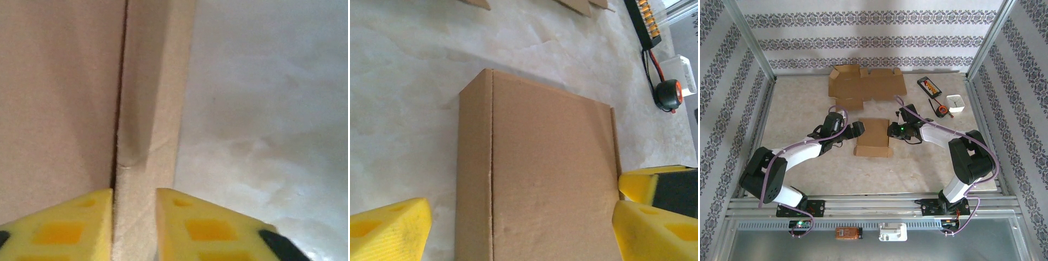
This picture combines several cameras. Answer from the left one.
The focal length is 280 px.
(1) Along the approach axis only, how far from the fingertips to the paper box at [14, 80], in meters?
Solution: Something like 0.04 m.
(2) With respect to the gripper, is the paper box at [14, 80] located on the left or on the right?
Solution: My answer: left.
